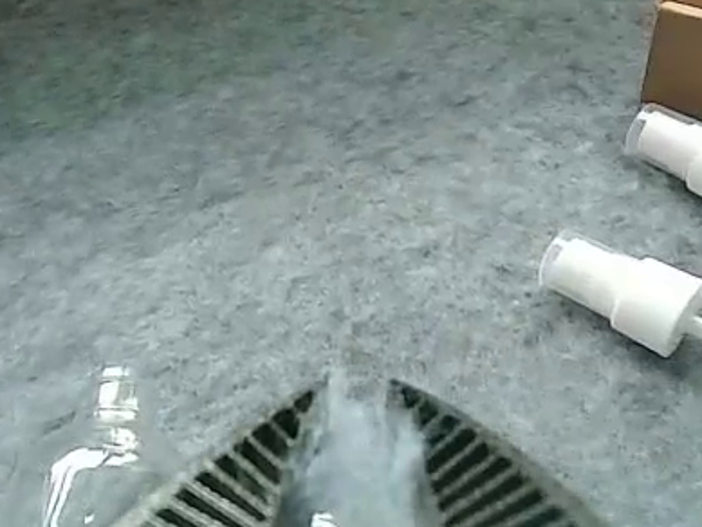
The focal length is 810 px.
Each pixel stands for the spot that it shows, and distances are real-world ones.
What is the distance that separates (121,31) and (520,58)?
17.7cm

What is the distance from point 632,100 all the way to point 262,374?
0.579ft

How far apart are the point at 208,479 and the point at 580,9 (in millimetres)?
302

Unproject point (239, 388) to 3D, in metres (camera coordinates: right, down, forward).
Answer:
(-0.032, 0.036, 0.236)

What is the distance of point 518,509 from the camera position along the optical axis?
0.100 metres

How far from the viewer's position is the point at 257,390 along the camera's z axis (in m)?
0.234

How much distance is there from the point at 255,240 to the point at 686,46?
157 mm

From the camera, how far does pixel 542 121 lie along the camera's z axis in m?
0.304

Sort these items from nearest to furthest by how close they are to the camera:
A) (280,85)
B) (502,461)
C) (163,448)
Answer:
(502,461), (163,448), (280,85)

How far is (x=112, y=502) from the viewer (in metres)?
0.215

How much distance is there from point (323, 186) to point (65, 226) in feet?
0.299

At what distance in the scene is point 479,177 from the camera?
287 millimetres

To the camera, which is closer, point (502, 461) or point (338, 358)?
point (502, 461)

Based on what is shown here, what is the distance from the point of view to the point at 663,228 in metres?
0.262

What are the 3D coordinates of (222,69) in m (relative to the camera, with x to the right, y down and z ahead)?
(-0.054, -0.081, 0.345)

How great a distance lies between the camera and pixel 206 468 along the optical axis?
112 mm

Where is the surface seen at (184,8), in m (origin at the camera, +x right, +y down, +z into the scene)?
(-0.076, -0.118, 0.381)

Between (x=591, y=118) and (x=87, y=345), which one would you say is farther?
(x=591, y=118)

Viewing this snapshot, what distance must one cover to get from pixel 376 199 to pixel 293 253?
36 millimetres

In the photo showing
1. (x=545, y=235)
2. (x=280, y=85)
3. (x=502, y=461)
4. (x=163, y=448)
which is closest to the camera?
(x=502, y=461)

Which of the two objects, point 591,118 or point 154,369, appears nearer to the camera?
point 154,369

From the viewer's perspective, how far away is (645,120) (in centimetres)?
27.6

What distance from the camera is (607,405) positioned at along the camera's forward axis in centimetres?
22.1
